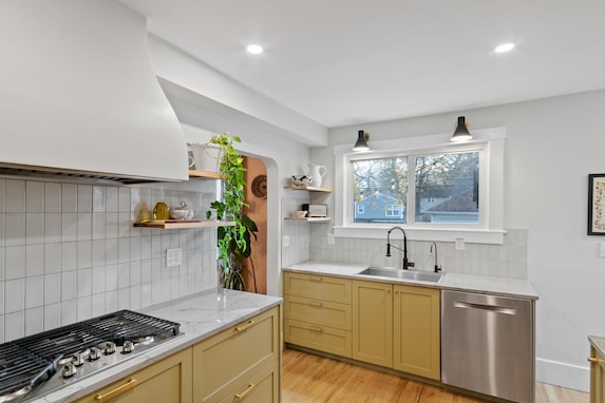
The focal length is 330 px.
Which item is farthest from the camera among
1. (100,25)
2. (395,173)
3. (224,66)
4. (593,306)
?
(395,173)

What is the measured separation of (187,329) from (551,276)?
2909 mm

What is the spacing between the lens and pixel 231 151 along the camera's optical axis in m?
2.22

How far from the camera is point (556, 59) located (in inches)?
84.2

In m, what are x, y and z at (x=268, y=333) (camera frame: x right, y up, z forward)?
(-0.22, -0.87, 2.16)

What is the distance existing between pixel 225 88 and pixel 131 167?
1157 mm

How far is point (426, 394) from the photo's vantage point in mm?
2634

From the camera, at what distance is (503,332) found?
2431 mm

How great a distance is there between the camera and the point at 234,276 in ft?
13.0

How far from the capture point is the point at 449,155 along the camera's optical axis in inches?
132

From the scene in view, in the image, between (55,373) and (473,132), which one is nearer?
(55,373)

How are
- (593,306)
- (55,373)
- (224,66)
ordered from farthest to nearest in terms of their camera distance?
(593,306) > (224,66) > (55,373)

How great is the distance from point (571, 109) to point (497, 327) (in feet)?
6.19

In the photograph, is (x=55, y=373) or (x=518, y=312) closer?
(x=55, y=373)

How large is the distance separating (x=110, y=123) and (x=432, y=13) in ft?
5.25

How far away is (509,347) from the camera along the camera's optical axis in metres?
2.41

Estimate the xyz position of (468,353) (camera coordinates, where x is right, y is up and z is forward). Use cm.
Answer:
(128, -118, 256)

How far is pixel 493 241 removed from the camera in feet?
9.81

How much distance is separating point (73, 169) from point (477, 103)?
310cm

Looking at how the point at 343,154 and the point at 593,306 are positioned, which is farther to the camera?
the point at 343,154

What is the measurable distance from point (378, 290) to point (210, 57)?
2287 millimetres

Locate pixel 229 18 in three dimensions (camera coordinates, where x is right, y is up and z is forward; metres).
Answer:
(-0.38, 0.95, 1.70)

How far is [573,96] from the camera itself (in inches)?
108
